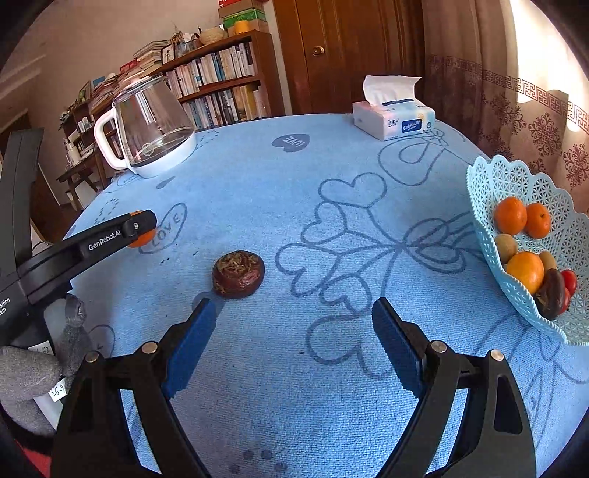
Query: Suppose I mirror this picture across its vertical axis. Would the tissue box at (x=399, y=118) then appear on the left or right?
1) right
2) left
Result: 2
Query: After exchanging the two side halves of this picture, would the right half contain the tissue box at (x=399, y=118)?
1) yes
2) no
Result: 2
